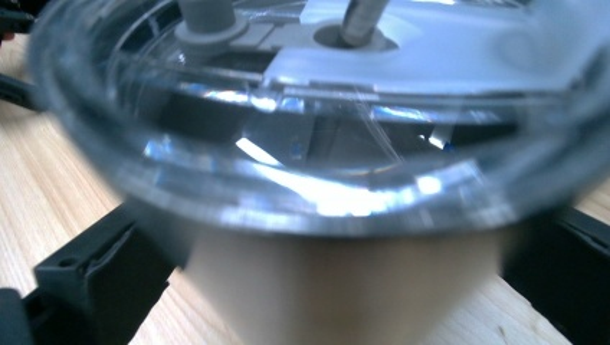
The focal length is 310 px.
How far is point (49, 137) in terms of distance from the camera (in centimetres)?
27.6

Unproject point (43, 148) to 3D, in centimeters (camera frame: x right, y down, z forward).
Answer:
(-22.4, -2.1, 26.7)

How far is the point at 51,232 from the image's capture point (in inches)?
8.45

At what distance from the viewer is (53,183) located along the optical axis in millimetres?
242

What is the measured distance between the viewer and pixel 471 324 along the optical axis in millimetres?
167

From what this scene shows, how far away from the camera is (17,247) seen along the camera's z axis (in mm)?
208

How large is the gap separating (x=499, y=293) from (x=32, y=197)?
0.326 meters

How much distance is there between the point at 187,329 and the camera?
172 millimetres

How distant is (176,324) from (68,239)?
0.104 metres

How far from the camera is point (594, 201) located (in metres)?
0.210

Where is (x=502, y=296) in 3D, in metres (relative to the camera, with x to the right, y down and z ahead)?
(0.112, 0.070, 0.175)

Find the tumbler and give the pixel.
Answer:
(338, 295)

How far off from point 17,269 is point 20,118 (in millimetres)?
172

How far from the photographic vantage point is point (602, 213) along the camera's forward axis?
0.670 ft
